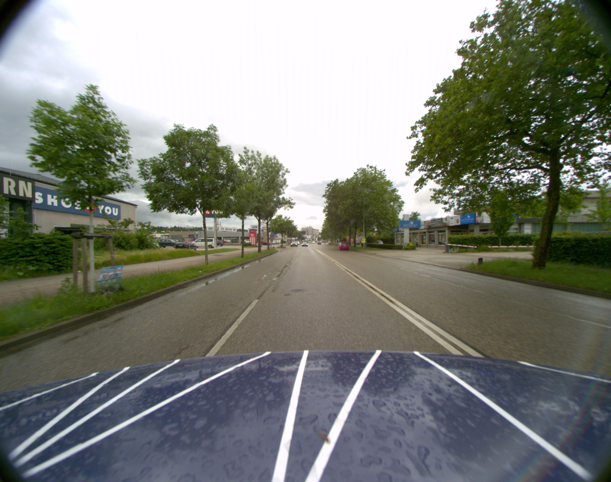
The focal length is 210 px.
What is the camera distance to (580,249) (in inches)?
457

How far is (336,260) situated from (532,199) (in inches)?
466

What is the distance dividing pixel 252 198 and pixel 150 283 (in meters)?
11.0

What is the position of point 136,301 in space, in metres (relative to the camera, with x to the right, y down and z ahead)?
(-4.73, 1.61, 5.98)

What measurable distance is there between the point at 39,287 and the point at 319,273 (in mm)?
10635

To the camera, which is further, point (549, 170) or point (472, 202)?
point (472, 202)

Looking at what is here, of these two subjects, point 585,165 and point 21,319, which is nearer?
point 21,319

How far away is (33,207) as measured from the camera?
17291 mm

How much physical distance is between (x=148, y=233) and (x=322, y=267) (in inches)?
686

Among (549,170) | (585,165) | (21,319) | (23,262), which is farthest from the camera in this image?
(585,165)

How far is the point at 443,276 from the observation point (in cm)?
1052

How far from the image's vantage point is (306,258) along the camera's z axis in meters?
20.7

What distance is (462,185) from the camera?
1222 centimetres

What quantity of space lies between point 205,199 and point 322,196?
103 ft

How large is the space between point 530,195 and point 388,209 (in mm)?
23456

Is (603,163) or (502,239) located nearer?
(603,163)

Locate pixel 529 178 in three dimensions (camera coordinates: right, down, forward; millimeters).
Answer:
(12027, -3492, 11583)

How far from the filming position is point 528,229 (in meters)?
29.3

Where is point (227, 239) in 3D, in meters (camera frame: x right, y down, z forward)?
(-24.29, -1.11, 65.60)

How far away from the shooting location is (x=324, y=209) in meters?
40.6

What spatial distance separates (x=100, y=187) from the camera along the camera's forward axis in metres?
5.06

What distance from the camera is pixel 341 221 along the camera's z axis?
126 ft

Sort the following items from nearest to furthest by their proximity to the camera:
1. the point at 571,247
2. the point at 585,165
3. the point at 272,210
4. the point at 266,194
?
1. the point at 585,165
2. the point at 571,247
3. the point at 266,194
4. the point at 272,210
